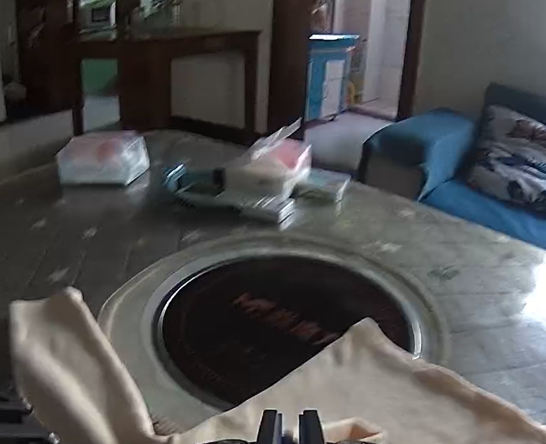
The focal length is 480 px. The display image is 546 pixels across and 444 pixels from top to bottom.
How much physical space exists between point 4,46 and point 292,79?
3.35m

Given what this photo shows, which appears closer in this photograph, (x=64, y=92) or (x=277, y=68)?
(x=277, y=68)

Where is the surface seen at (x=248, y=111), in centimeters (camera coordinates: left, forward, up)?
(14.9, 288.8, 67.9)

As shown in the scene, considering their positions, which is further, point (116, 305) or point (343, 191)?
point (343, 191)

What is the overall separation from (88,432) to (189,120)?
2.88 m

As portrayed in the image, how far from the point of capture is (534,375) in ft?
1.20

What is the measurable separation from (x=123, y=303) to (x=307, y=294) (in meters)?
0.18

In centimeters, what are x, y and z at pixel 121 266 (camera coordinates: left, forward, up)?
(16.7, 50.8, -4.5)

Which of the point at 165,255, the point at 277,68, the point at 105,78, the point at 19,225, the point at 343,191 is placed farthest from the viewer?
the point at 105,78

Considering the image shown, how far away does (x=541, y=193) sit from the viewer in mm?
1541

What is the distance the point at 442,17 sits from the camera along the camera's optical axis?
2046mm

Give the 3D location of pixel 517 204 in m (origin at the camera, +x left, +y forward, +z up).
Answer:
(-0.879, 1.578, 0.090)

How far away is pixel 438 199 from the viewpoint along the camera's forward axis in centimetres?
155.3

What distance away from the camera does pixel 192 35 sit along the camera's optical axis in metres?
2.36

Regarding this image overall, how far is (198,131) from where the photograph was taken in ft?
9.71

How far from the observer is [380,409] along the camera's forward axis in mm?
328

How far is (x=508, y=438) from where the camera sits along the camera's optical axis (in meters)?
0.30

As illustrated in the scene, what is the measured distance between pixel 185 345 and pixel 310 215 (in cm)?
29.3

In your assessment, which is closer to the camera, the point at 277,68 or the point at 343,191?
the point at 343,191

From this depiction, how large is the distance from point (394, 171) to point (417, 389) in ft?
3.99

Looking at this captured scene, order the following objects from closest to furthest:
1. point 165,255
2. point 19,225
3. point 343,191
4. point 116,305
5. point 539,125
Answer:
1. point 116,305
2. point 165,255
3. point 19,225
4. point 343,191
5. point 539,125

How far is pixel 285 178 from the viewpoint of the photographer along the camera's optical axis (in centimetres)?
64.1

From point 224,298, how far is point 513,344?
0.29 metres
